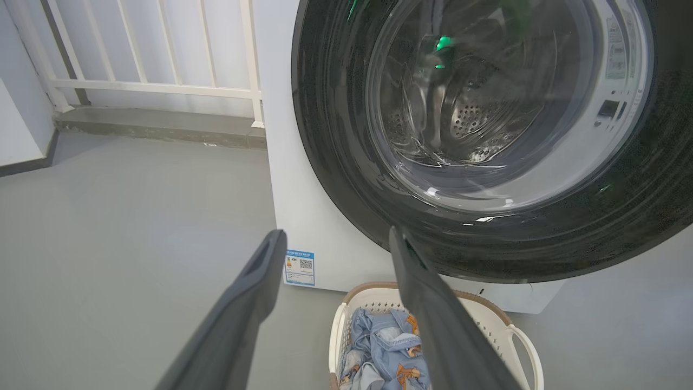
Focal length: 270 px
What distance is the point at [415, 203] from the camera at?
Roughly 41.4 cm from the viewpoint.
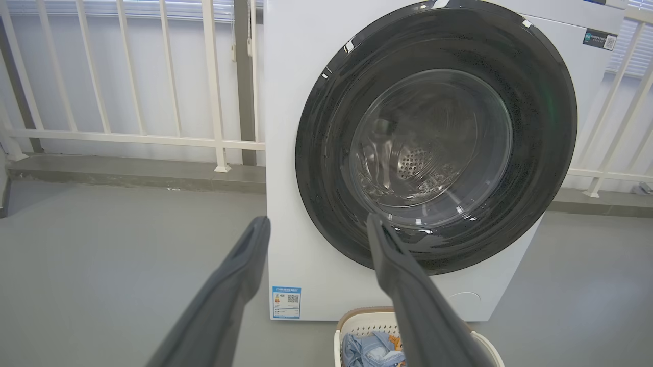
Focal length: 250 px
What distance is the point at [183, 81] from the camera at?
Roughly 109.6 cm from the viewpoint.
